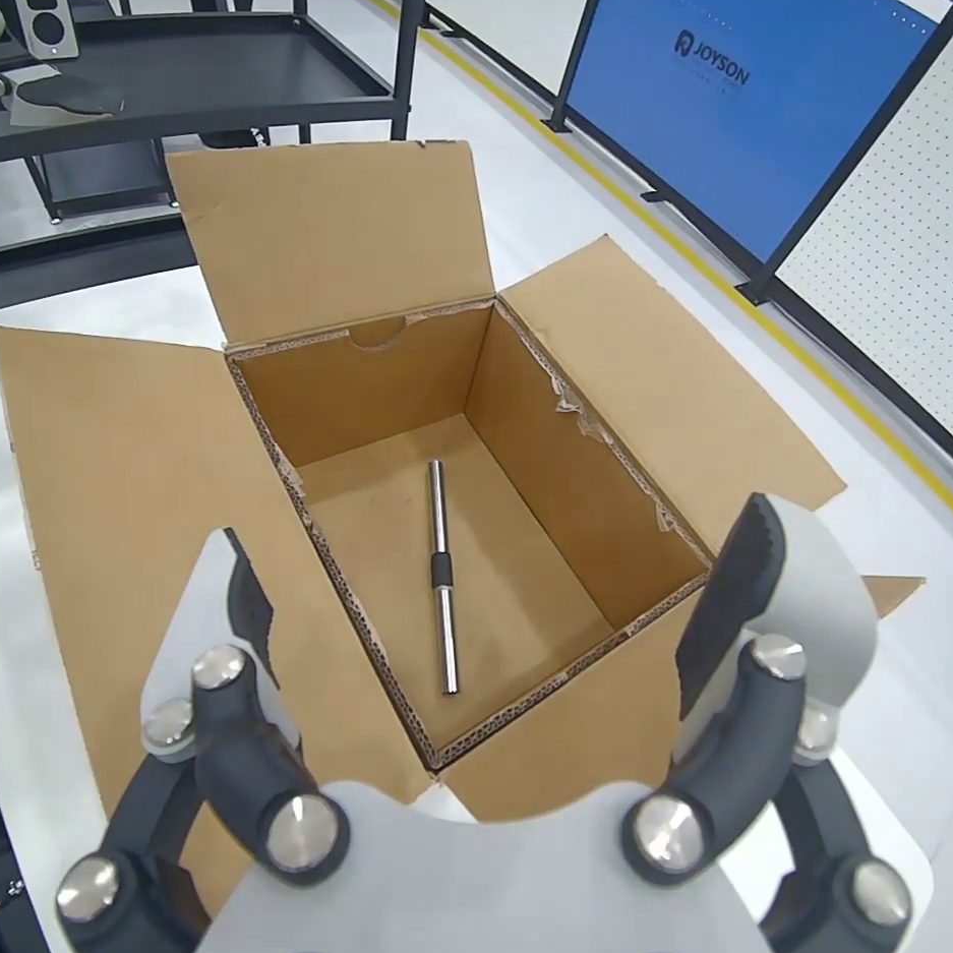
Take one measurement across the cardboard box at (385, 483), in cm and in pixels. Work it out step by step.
True span ≈ 47.6 cm
Edge pixels: (25, 502), (824, 461)
Span in the image = √((824 − 25)² + (502 − 461)²) = 800 px
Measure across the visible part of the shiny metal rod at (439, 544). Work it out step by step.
True span ≈ 21.3 cm
Edge pixels: (435, 460), (448, 694)
Span in the image = √((448 − 435)² + (694 − 460)²) = 234 px
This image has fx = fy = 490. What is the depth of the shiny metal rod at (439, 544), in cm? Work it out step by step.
Depth = focal length × true span ÷ span in the image = 490 × 21.3 ÷ 234 = 44.6 cm
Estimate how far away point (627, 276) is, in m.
0.434
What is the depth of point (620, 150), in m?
2.313
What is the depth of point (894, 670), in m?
1.318
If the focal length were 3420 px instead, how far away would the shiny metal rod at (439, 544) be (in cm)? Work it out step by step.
Depth = focal length × true span ÷ span in the image = 3420 × 21.3 ÷ 234 = 311.3 cm
